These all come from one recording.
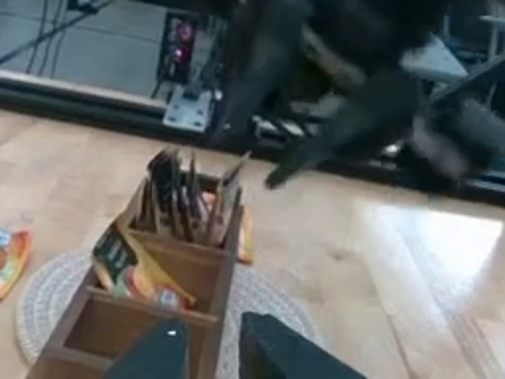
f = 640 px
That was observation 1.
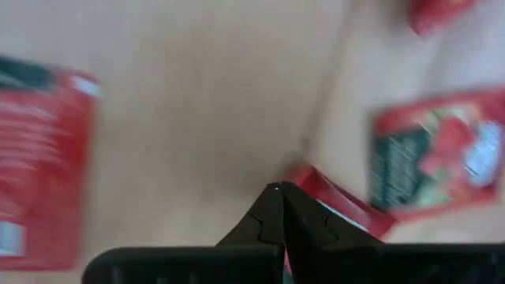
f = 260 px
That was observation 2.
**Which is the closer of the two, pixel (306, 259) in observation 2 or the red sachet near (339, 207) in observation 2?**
pixel (306, 259) in observation 2

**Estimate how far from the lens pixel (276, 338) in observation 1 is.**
0.094 m

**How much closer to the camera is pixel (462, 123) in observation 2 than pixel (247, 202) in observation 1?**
0.488 m

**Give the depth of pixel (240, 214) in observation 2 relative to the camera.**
0.116 m

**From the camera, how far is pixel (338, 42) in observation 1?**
0.317 m

